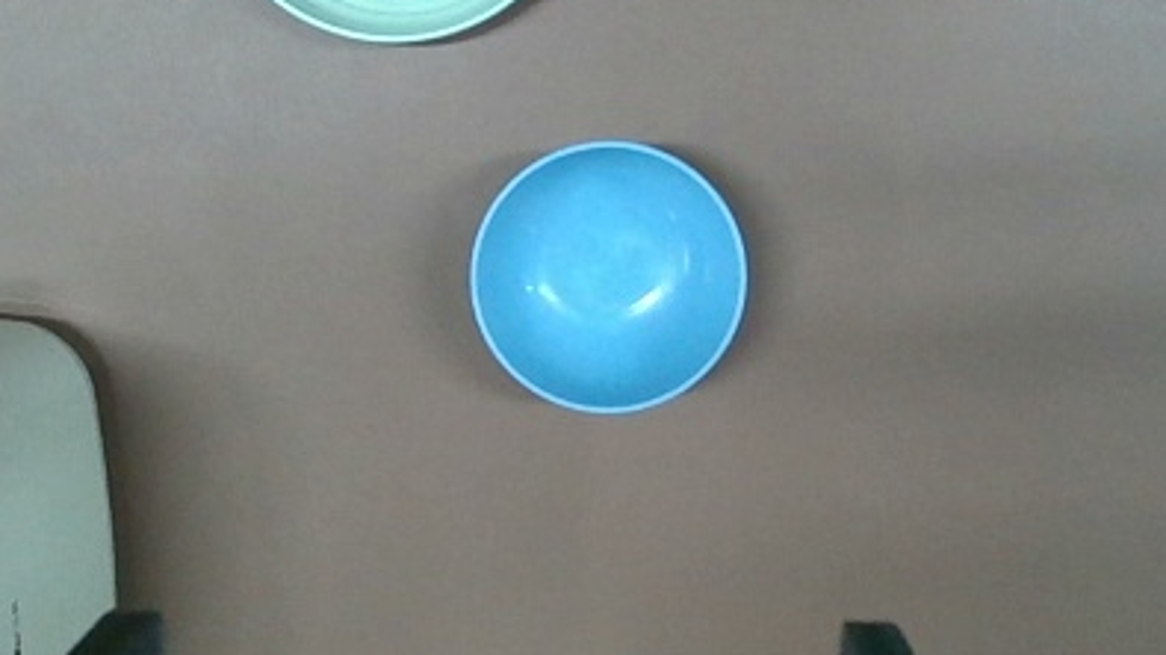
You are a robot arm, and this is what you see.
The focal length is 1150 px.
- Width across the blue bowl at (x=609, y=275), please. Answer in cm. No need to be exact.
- The blue bowl at (x=609, y=275): about 14 centimeters.
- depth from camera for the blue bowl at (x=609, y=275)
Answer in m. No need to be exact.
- It's about 0.61 meters away.
